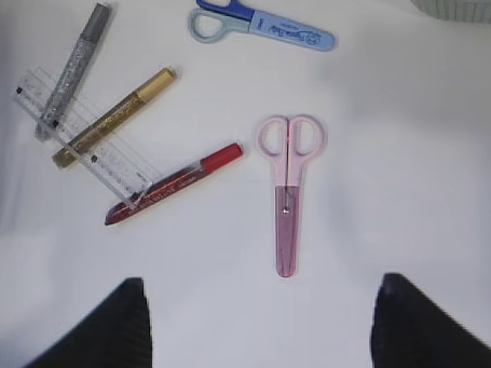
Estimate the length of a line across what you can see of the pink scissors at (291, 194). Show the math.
Real size ≈ 12.1 cm
Endpoints: (291, 118), (291, 275)
Size in pixels = 275 - 118 = 157 px
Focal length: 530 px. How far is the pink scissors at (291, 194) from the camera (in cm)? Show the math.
Depth = focal length × real size / size in pixels = 530 × 12.1 / 157 = 40.8 cm
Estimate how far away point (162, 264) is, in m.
0.44
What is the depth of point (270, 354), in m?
0.41
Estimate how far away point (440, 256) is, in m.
0.37
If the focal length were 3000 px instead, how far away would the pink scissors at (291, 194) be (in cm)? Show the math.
Depth = focal length × real size / size in pixels = 3000 × 12.1 / 157 = 231.2 cm
